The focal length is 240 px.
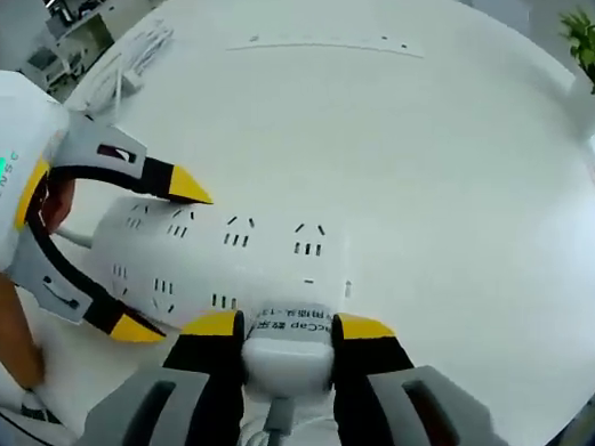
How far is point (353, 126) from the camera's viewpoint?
0.677 feet

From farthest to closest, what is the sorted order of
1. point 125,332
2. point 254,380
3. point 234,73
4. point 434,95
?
point 234,73
point 434,95
point 125,332
point 254,380

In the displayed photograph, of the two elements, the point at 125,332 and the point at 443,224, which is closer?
the point at 125,332

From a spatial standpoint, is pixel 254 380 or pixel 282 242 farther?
pixel 282 242

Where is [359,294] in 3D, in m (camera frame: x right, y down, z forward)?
(0.042, 0.049, 0.156)

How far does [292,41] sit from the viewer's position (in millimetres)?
270

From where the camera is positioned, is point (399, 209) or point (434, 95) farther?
point (434, 95)

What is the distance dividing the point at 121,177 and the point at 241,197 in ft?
0.309

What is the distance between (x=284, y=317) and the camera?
9.7cm

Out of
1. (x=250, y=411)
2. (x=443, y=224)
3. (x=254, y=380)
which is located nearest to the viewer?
(x=254, y=380)

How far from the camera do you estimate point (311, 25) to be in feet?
0.948

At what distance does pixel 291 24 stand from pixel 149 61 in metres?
0.257

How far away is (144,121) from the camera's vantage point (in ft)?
0.760

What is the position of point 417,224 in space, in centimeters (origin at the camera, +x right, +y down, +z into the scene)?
(9.3, 0.2, 17.1)

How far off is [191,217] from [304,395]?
0.130 m

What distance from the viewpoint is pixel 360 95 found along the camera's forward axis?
8.71 inches

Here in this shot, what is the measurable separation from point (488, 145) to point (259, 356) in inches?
11.23

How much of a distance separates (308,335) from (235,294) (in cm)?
6.2

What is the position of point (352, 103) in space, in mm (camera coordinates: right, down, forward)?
(56, -120, 217)

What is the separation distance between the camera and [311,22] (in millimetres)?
295

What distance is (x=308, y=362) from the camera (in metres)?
0.075

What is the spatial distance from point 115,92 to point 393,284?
0.425m

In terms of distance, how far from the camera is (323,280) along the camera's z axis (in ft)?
0.434
